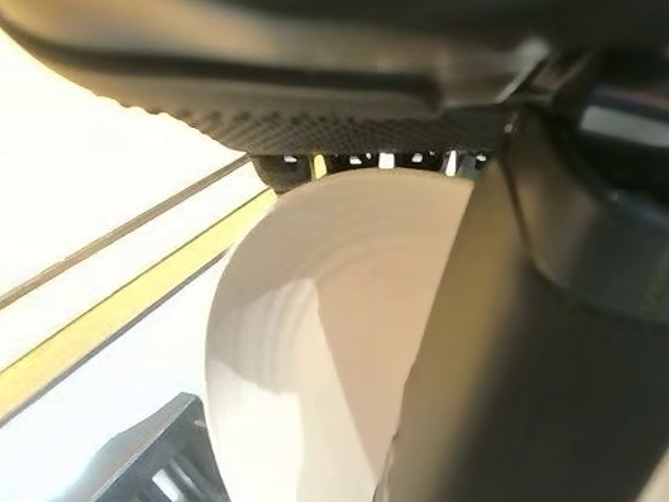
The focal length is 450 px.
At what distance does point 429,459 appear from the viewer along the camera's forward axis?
0.234 ft

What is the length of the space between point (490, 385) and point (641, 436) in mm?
23

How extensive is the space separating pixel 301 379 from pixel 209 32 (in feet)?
0.494

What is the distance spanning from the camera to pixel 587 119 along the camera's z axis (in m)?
0.052

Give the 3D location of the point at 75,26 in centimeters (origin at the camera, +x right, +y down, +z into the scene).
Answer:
(-2.7, -2.3, 5.4)

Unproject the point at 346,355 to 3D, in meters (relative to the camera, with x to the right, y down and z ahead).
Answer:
(0.005, 0.040, 0.174)

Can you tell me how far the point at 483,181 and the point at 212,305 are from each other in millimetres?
132

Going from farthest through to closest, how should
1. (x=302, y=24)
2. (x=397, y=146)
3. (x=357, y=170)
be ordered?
(x=357, y=170) > (x=397, y=146) > (x=302, y=24)

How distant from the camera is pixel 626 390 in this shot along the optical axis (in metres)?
0.054

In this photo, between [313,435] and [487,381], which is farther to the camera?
[313,435]

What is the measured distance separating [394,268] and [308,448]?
85 millimetres

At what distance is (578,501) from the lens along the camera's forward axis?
0.064m

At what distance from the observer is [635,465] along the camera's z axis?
0.060 meters

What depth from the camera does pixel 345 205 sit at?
0.475ft

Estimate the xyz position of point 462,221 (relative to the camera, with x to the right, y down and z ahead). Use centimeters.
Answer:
(1.9, -0.4, 6.6)

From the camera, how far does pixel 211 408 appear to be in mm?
181

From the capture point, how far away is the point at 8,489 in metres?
0.249

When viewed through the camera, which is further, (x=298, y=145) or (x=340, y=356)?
(x=340, y=356)

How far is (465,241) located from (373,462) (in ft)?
0.448

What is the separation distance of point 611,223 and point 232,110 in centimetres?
5.4

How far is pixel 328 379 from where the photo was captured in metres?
0.180

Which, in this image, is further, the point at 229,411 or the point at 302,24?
the point at 229,411

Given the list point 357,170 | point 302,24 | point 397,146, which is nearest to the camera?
point 302,24
